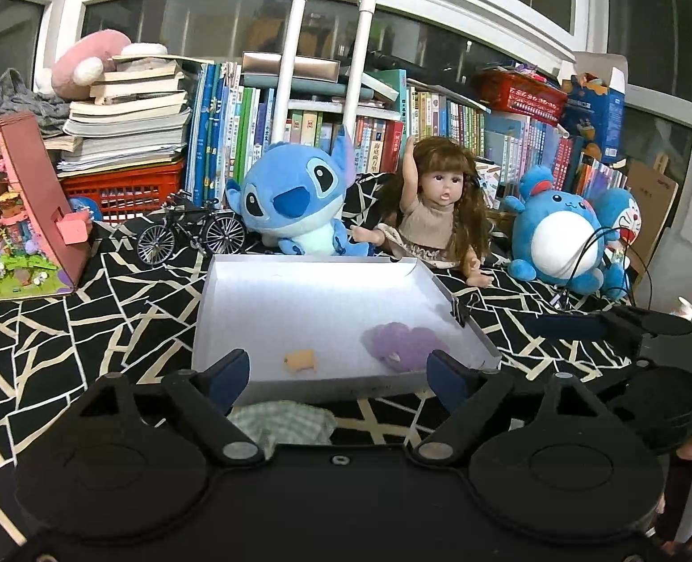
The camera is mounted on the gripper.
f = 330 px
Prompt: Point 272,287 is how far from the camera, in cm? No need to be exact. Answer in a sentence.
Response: Seen from the camera, point 272,287 lies at a depth of 42 cm.

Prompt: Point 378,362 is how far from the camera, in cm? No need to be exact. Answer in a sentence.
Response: Seen from the camera, point 378,362 lies at a depth of 33 cm.

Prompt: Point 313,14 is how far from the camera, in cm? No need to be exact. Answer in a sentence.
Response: Seen from the camera, point 313,14 lies at a depth of 60 cm.

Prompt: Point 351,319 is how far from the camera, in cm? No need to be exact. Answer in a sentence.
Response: Seen from the camera, point 351,319 lies at a depth of 39 cm.

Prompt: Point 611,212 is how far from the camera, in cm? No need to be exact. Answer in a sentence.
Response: Seen from the camera, point 611,212 lies at a depth of 55 cm.

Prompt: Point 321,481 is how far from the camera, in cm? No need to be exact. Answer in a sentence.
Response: Seen from the camera, point 321,481 lies at a depth of 5 cm.

